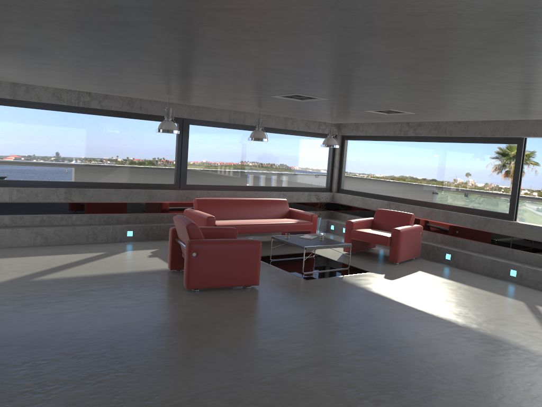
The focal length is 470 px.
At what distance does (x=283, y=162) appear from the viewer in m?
11.4

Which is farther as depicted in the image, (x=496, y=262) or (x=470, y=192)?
(x=470, y=192)

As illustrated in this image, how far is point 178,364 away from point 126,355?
0.49 m

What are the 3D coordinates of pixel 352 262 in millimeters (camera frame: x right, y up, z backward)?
(1480, -1075, -8549)

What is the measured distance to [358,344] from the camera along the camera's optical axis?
4778mm

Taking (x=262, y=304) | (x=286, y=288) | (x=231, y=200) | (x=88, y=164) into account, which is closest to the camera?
(x=262, y=304)

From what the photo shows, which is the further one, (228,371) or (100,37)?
(228,371)

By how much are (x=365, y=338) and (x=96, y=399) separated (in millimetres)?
2743

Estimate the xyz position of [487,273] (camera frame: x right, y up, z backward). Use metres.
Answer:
(3.84, -1.24, -8.31)

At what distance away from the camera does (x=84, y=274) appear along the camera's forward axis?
6578mm

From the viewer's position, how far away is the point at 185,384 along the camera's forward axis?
3716 millimetres

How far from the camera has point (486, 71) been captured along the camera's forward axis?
12.5ft

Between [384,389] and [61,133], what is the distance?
7.20 m

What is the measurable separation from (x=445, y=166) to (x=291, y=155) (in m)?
3.61

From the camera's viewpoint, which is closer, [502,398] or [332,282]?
[502,398]

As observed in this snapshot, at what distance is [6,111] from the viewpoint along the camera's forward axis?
799cm

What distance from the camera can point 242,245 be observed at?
6.30 meters

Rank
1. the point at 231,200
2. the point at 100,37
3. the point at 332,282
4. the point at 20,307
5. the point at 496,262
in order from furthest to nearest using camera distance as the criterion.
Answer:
the point at 231,200 → the point at 496,262 → the point at 332,282 → the point at 20,307 → the point at 100,37

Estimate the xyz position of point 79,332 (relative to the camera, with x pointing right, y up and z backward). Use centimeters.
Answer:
(-187, -126, -457)

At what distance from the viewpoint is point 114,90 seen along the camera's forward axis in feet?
23.3

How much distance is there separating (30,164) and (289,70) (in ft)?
19.5

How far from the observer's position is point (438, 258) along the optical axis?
30.0ft

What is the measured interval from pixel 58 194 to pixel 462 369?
7169mm
